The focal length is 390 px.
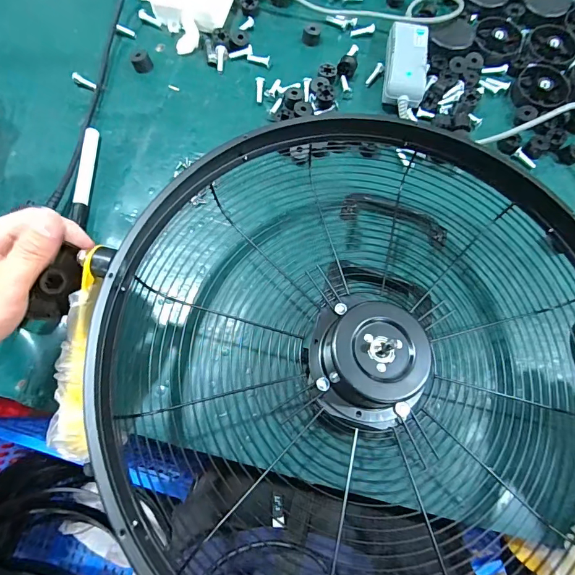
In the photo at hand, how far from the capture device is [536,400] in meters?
0.421

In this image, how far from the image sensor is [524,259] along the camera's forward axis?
0.401 m

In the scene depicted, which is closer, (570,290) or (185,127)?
(570,290)

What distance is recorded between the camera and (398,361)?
326mm

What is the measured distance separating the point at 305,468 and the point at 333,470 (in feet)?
0.090

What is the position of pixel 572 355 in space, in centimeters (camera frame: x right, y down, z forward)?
(31.6, 7.5, 42.8)

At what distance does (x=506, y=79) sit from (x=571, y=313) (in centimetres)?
31.9

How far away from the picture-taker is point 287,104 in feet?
1.638

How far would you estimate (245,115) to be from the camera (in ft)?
1.647

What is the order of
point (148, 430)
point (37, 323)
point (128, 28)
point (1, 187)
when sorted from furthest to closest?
point (128, 28)
point (1, 187)
point (37, 323)
point (148, 430)

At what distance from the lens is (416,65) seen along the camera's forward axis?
19.05 inches

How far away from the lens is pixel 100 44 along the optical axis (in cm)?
51.7

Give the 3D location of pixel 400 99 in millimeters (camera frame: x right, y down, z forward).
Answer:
(142, -237, 487)

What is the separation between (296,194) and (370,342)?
181mm

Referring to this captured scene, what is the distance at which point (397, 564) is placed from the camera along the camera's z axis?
40.3cm

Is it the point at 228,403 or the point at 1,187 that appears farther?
the point at 1,187

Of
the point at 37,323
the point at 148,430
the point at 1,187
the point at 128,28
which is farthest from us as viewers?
the point at 128,28

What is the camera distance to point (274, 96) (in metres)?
0.505

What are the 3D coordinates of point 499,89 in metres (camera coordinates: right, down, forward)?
(0.281, -0.262, 0.512)

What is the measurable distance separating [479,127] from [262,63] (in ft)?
0.978

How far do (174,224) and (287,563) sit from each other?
355mm

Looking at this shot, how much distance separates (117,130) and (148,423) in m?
0.357

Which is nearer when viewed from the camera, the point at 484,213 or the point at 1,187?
the point at 484,213
